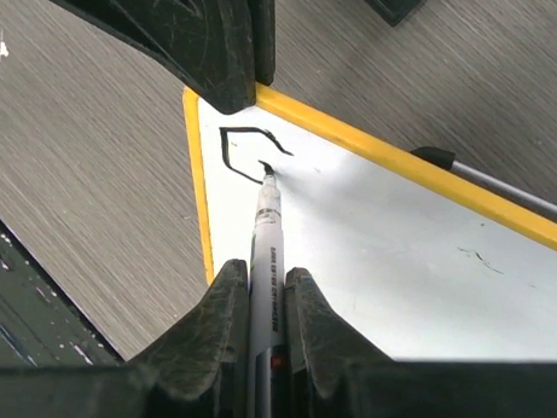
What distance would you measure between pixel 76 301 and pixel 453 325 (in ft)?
0.97

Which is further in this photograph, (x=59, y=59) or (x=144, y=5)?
(x=59, y=59)

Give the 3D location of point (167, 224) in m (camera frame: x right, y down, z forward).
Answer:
(-0.079, 0.011, 0.374)

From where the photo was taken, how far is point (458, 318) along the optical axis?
206 mm

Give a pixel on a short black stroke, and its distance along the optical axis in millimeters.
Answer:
[264, 164], 186 millimeters

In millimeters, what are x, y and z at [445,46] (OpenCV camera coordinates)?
(101, -98, 316)

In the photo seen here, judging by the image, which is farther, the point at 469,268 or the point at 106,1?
the point at 469,268

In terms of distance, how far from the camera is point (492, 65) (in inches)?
12.24

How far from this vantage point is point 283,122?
163mm

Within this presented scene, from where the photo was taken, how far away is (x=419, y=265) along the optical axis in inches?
7.40

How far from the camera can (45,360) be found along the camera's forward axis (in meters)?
0.41

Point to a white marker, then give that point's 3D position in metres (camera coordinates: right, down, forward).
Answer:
[266, 232], at (-0.004, 0.007, 0.157)

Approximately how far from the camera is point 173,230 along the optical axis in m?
0.37

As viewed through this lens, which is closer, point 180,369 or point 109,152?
point 180,369

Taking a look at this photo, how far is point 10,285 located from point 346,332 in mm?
390

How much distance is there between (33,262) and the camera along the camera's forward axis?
1.330ft

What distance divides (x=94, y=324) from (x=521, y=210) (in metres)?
0.34

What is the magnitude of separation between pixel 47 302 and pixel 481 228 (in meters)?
0.35

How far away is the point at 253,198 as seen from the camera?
208 mm
